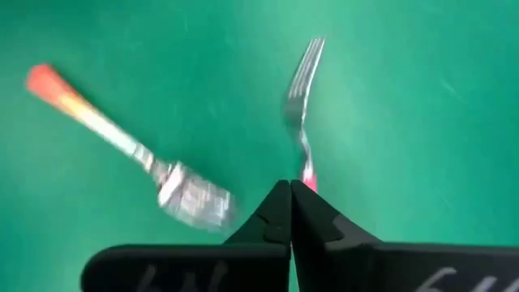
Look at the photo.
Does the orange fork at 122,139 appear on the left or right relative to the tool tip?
Left
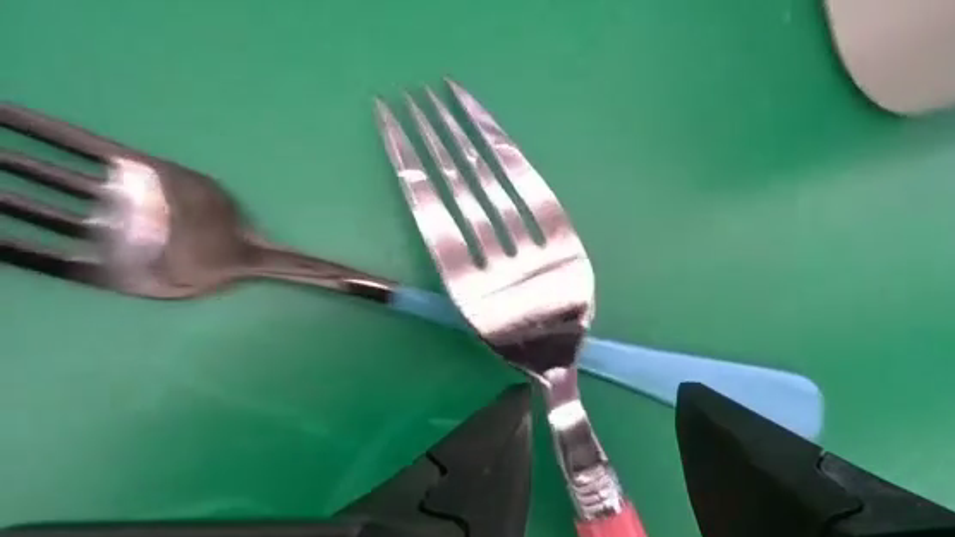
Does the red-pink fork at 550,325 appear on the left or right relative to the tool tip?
Left
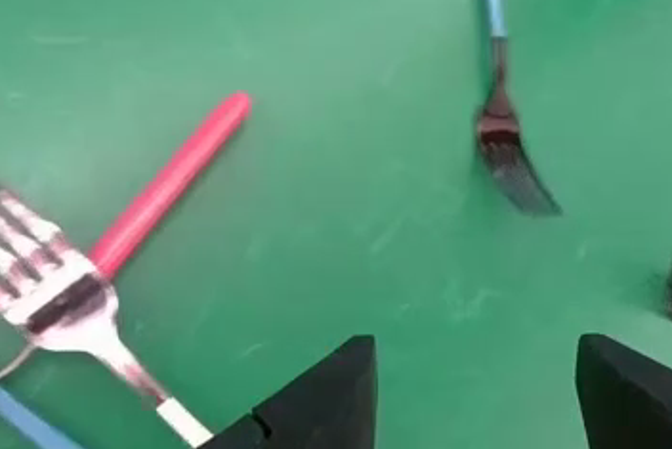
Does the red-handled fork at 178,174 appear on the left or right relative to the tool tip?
Left
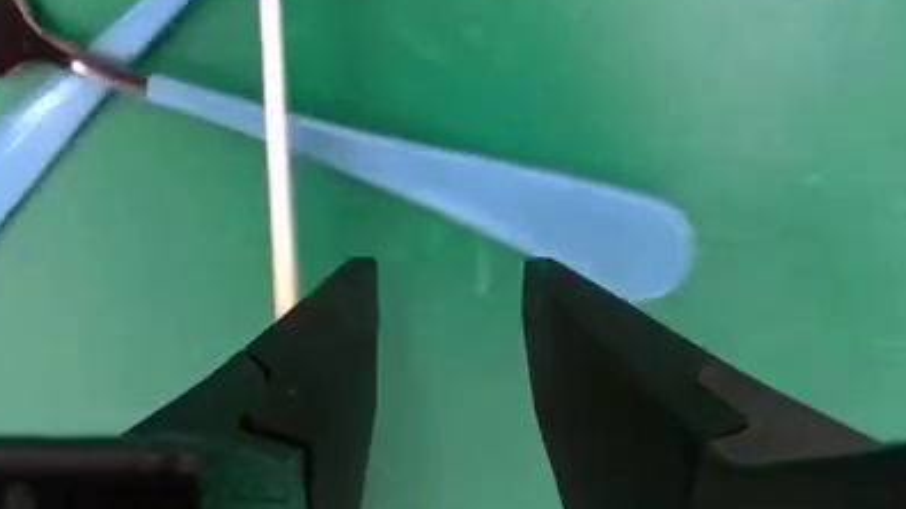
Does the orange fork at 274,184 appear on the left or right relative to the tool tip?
Left
